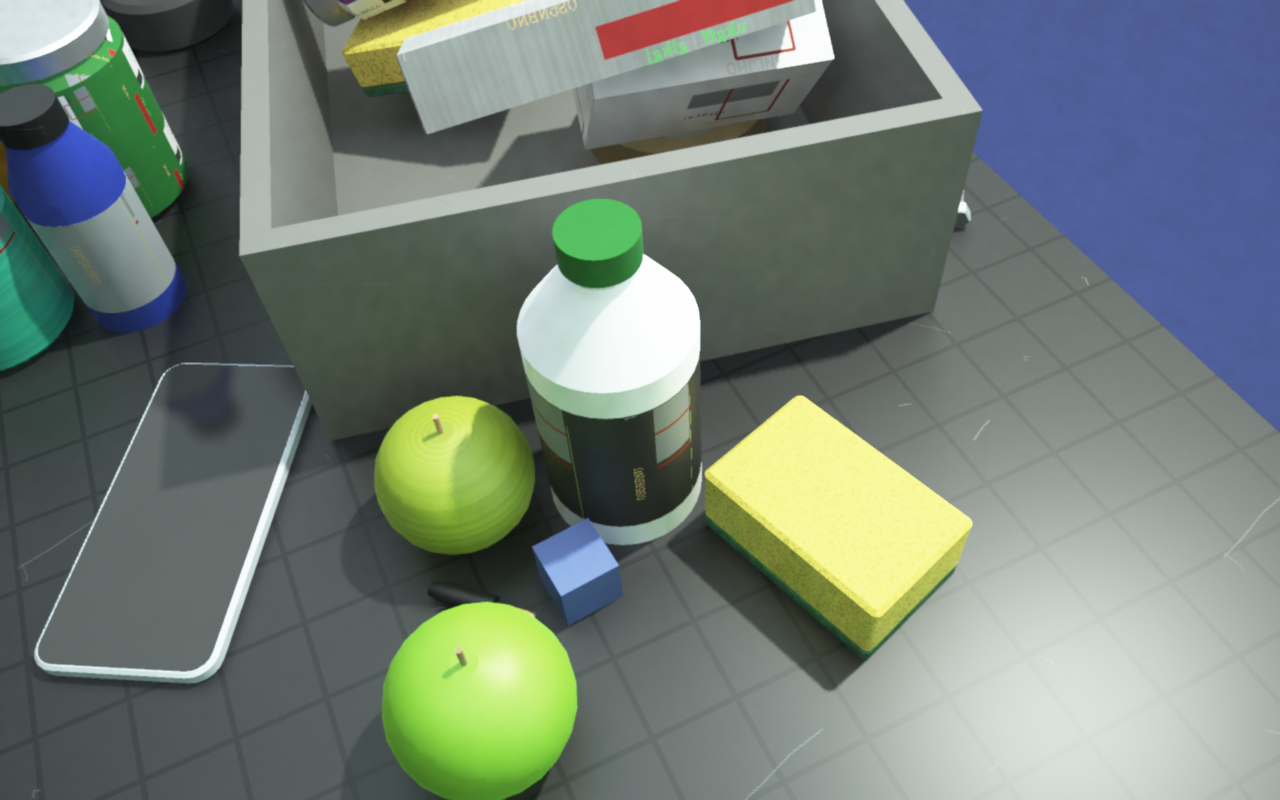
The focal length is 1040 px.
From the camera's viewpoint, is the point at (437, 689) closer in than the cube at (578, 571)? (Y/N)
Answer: Y
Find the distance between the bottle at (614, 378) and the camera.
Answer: 363 millimeters
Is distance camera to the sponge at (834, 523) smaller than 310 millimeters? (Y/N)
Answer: N
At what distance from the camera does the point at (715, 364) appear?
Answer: 506 millimeters
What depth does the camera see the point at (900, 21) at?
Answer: 467 millimeters
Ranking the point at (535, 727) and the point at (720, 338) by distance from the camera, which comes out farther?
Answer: the point at (720, 338)
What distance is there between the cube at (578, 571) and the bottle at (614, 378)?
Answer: 91 millimeters
